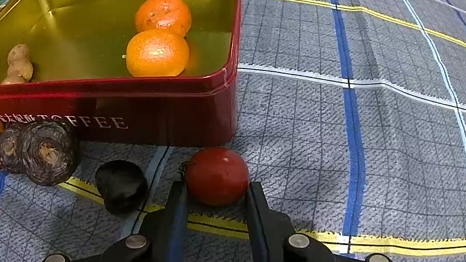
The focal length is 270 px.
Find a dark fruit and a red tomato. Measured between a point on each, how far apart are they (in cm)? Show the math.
Dark fruit: pixel (123, 186), depth ≈ 11.5 cm
Red tomato: pixel (216, 174), depth ≈ 11.2 cm
Gap across the image ≈ 4.3 cm
Depth gap = 11.5 - 11.2 = 0.3 cm
Straight-line distance = √(gap across the image² + depth gap²) = √(4.3² + 0.3²) = 4.3 cm
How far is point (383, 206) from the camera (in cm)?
11.7
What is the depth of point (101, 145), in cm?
15.2
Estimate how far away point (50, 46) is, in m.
0.22
